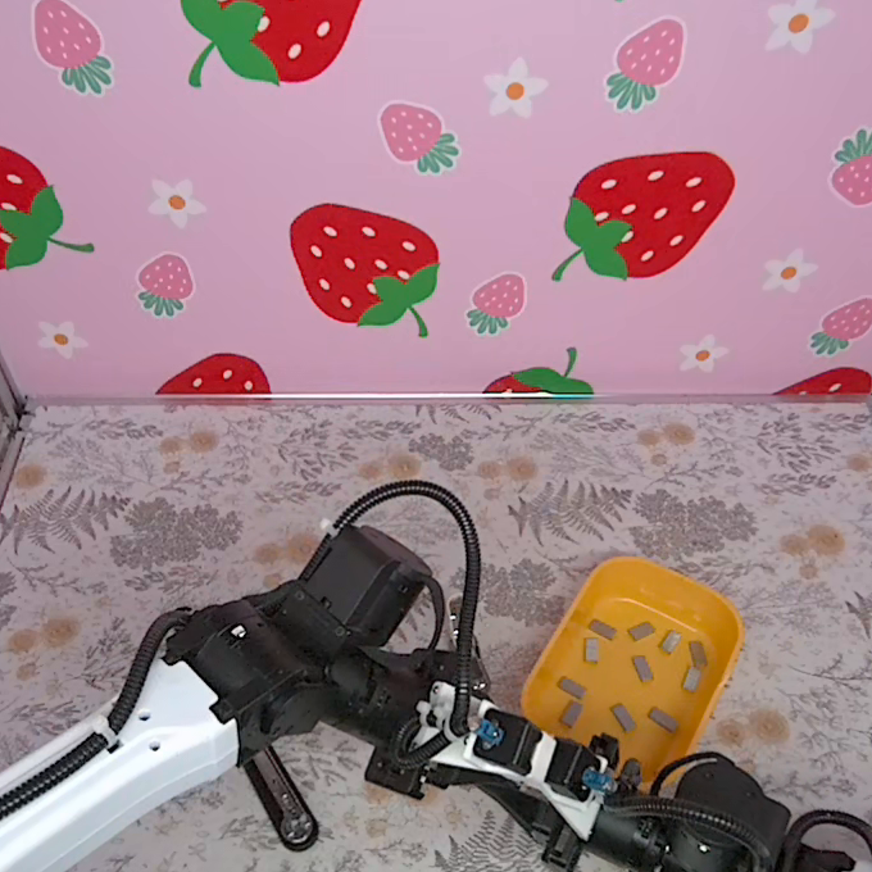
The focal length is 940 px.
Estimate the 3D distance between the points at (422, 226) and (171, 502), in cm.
44.5
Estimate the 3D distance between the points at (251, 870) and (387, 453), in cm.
52.6
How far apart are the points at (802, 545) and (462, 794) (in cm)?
50.5
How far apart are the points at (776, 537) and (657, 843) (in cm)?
55.2
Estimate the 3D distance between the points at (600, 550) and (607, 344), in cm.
28.9
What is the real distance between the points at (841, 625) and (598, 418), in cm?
38.9
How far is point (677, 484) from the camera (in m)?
1.158
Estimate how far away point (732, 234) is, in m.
1.085
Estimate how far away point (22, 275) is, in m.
1.115
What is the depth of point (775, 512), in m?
1.128
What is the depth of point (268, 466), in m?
1.178
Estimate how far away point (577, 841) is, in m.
0.665
